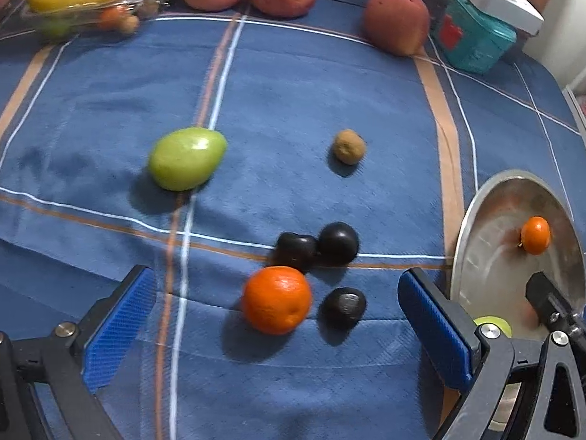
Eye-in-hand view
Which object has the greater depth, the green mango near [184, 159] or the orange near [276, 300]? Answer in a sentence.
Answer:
Comparing the orange near [276, 300] and the green mango near [184, 159], the more distant object is the green mango.
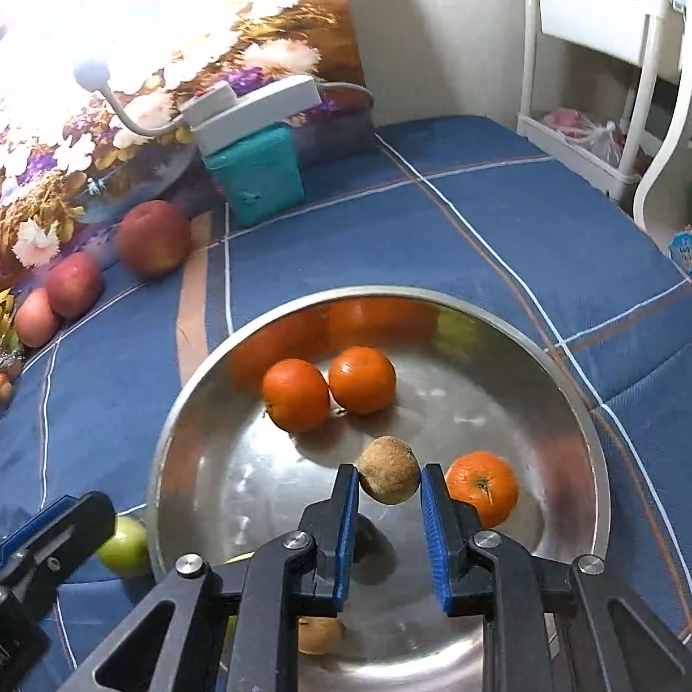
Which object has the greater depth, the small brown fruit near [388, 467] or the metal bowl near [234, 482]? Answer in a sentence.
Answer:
Comparing the metal bowl near [234, 482] and the small brown fruit near [388, 467], the more distant object is the metal bowl.
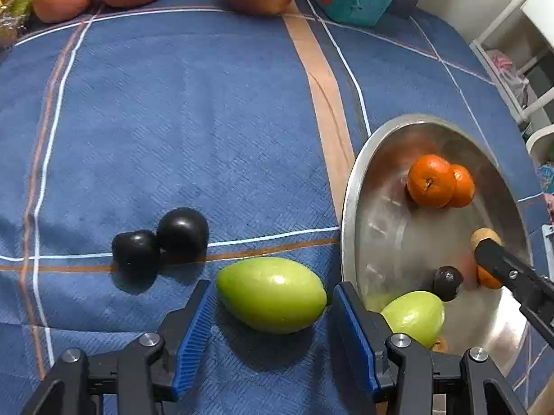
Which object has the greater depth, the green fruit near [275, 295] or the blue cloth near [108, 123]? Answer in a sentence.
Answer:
Comparing the blue cloth near [108, 123] and the green fruit near [275, 295], the more distant object is the blue cloth.
